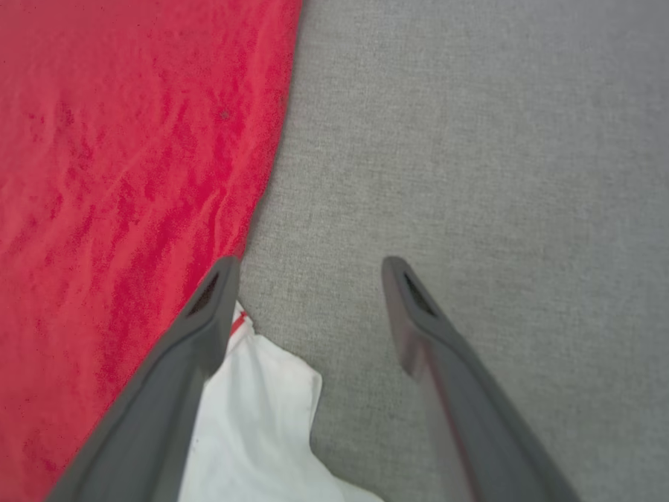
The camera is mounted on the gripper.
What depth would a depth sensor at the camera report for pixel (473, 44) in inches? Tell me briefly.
That's 9.4 in.
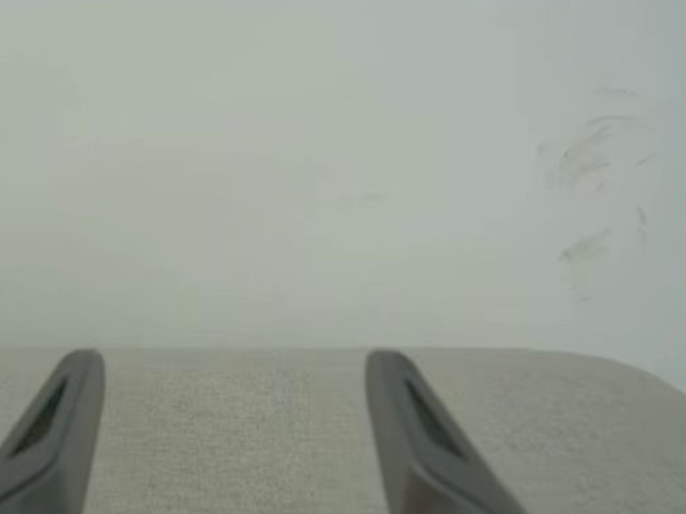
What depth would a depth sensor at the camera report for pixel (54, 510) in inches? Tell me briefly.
That's 2.9 in.
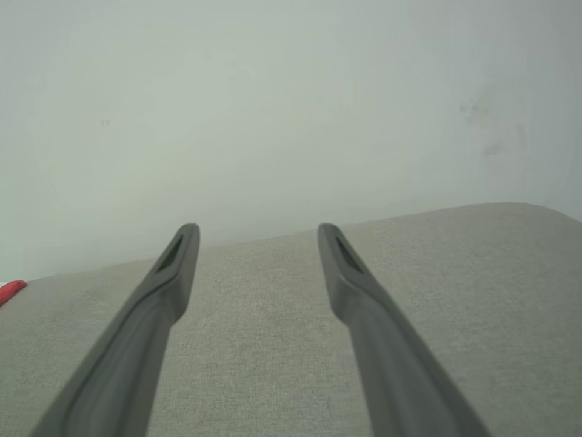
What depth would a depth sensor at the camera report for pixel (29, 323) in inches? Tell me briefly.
That's 15.2 in.
